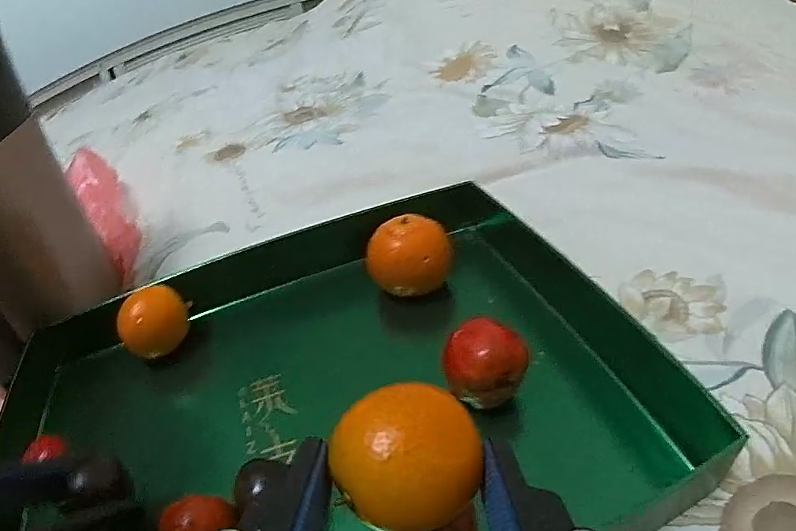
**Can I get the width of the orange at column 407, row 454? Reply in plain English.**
The estimated width of the orange at column 407, row 454 is 3.4 centimetres.

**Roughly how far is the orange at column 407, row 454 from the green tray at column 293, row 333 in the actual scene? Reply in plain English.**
Straight-line distance, the orange at column 407, row 454 to the green tray at column 293, row 333: 16.0 centimetres.

